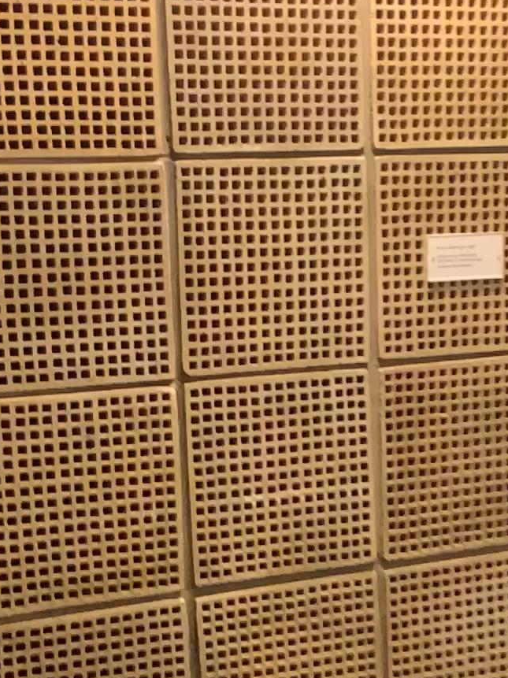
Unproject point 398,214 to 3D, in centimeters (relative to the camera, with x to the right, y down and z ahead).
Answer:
(18, -15, 155)

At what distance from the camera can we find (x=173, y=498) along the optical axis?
57.2 inches

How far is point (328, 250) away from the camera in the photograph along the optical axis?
4.98ft

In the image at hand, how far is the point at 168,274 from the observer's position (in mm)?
1443

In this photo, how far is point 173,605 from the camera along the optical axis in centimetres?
146

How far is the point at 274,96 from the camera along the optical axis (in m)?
1.48

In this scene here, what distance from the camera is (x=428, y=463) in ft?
5.19

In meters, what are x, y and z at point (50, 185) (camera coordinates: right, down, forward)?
(-0.22, -0.17, 1.39)

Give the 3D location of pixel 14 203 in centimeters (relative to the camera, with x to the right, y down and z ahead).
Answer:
(-26, -15, 137)

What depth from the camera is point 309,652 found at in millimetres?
1526

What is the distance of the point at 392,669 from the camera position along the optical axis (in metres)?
1.57

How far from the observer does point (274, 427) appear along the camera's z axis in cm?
150
